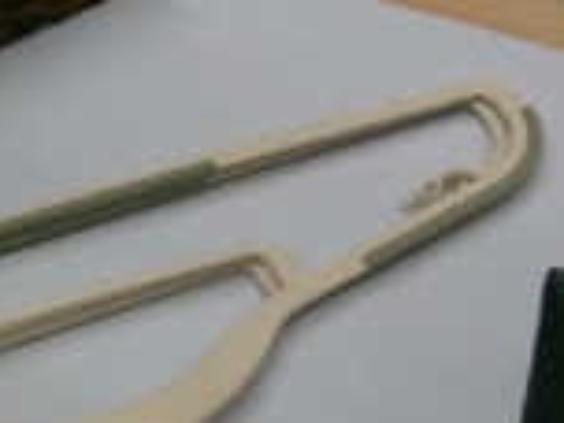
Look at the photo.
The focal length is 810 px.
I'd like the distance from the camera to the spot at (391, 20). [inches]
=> Roughly 17.5 in from the viewpoint.
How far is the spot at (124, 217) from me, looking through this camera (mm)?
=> I'd estimate 320 mm.
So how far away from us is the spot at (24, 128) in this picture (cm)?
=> Its depth is about 37.3 cm.
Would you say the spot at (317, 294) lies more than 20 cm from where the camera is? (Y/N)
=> Y
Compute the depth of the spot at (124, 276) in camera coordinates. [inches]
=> Somewhere near 11.2 in.
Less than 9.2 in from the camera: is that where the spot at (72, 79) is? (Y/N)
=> N
